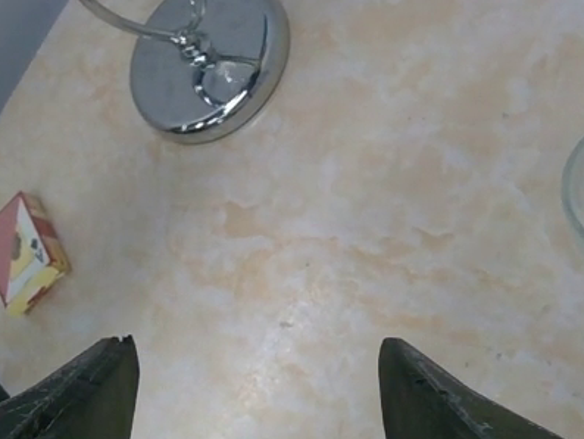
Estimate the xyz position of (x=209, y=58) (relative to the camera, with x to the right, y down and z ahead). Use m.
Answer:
(-0.067, -0.129, 0.521)

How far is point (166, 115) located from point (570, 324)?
0.340 meters

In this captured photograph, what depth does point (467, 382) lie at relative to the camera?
0.385 metres

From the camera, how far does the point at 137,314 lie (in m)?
0.505

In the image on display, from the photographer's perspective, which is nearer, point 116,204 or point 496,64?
point 496,64

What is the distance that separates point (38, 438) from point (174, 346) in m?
0.407

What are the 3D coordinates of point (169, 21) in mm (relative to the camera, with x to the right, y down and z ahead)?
(-104, -168, 550)

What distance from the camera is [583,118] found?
15.86 inches

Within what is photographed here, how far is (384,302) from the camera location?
42.2 cm

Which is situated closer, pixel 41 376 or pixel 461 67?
pixel 461 67

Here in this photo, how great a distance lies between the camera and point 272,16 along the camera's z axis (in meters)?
0.515

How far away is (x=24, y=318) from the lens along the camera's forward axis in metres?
0.559

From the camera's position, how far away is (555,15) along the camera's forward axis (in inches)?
16.93

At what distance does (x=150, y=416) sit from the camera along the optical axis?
1.552 feet

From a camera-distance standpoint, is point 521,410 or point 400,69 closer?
point 521,410

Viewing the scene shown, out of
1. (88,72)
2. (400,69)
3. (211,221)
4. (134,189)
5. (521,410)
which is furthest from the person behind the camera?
(88,72)

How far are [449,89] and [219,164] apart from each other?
0.184 m

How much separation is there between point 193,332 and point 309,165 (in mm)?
153

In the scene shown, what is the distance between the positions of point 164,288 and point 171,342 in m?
0.045

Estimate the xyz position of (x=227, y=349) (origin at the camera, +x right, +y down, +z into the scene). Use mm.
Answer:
(-48, 96, 461)

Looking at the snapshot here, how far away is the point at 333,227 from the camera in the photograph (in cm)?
45.3

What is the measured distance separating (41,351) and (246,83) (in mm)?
287

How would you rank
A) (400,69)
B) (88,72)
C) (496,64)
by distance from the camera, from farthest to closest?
(88,72), (400,69), (496,64)
